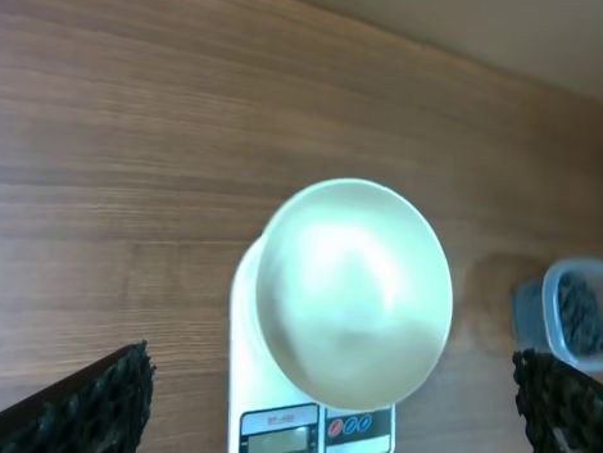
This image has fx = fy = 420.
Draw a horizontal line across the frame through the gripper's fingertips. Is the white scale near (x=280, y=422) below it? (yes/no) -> yes
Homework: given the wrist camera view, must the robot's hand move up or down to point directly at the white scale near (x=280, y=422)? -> down
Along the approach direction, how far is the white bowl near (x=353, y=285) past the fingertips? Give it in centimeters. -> approximately 24.2 cm
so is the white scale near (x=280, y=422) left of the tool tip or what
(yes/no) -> yes
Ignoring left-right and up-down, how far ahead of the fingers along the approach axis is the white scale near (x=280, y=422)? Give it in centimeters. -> approximately 15.9 cm
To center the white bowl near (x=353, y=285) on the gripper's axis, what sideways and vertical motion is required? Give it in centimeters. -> right 0.8 cm, then down 14.3 cm
